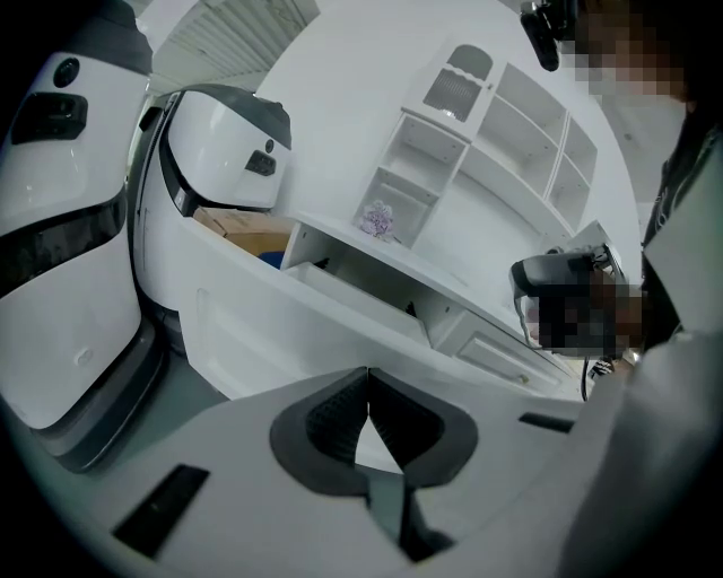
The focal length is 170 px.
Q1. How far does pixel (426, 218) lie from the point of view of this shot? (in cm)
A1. 63 cm

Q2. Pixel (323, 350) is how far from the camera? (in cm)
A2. 12 cm

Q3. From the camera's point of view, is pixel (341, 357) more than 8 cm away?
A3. yes

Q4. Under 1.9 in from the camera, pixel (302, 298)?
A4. no

